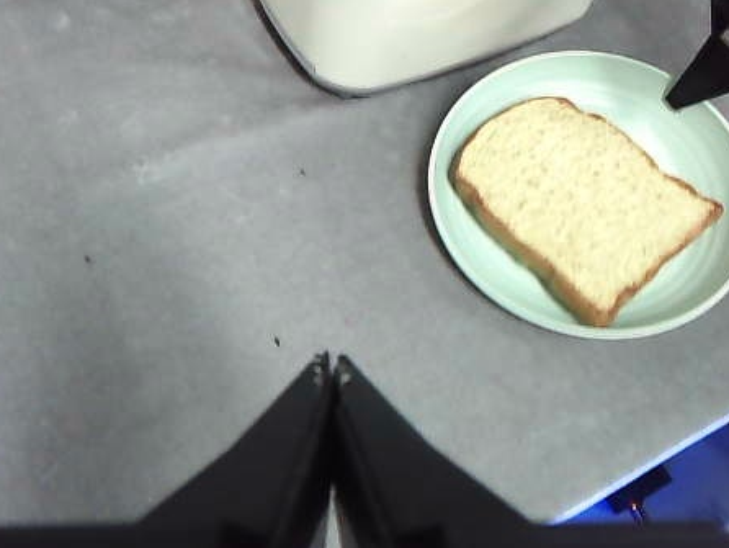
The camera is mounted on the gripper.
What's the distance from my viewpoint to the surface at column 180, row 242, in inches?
17.8
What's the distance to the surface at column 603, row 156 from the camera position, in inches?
19.6
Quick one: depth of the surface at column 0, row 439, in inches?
15.2
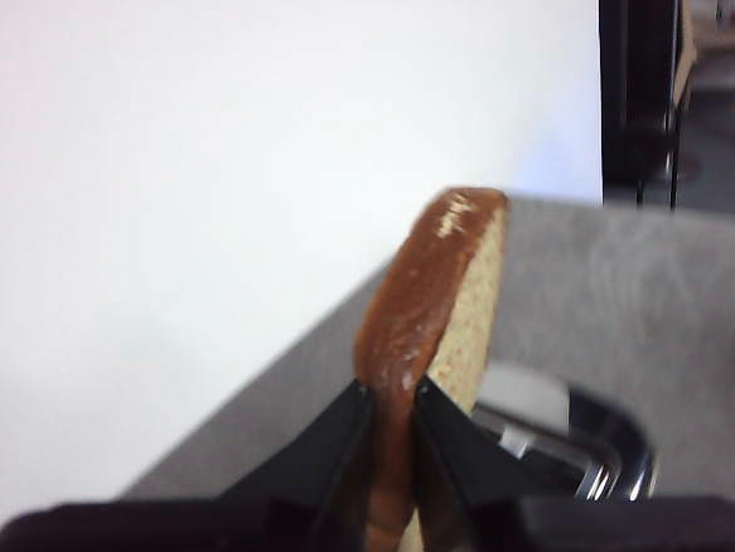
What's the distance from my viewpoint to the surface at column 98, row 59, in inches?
20.9
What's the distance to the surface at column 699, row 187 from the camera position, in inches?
98.5
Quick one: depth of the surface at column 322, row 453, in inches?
3.6
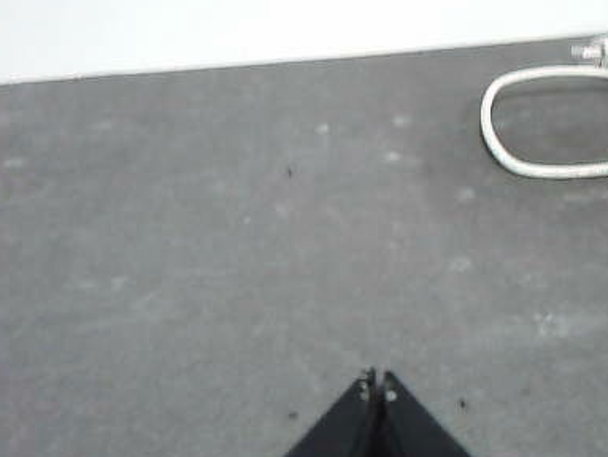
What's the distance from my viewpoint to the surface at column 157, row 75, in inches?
30.1
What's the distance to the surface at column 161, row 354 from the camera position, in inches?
14.1
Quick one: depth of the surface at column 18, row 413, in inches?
13.1
